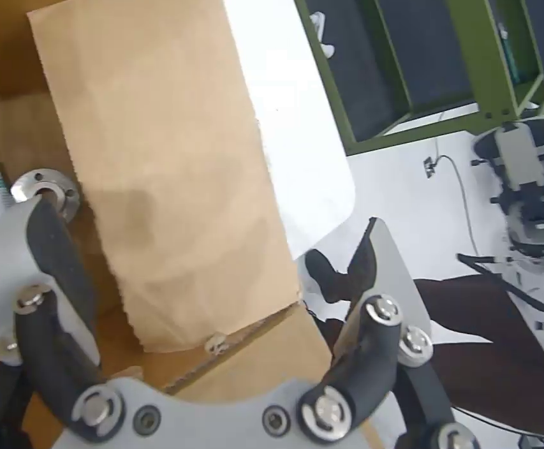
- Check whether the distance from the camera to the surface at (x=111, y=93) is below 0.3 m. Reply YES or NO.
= YES
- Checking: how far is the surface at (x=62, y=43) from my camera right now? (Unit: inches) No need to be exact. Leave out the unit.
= 6
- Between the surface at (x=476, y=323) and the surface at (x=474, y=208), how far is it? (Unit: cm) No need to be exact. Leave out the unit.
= 189
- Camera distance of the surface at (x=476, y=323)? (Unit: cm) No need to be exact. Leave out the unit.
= 91
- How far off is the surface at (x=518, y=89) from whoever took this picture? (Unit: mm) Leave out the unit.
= 709
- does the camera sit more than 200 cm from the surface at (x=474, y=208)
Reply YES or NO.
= YES
